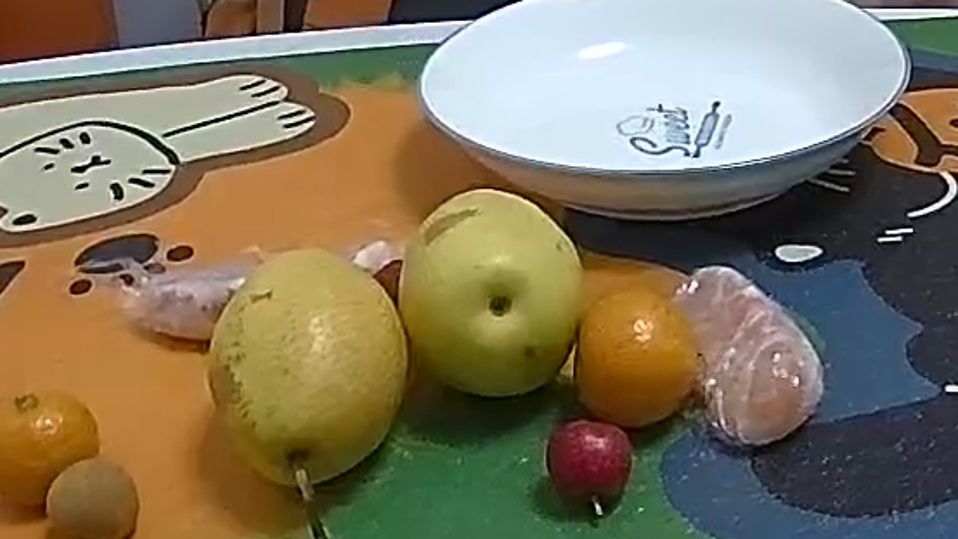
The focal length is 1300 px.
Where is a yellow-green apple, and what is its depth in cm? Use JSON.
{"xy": [492, 292], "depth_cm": 37.8}
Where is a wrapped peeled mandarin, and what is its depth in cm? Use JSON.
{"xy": [752, 356], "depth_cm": 38.1}
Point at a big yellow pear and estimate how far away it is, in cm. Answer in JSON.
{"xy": [307, 364], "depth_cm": 36.4}
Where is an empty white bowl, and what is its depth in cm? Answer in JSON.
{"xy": [666, 92], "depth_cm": 56.9}
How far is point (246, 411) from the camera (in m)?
0.366
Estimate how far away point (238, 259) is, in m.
0.475
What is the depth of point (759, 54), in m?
0.569
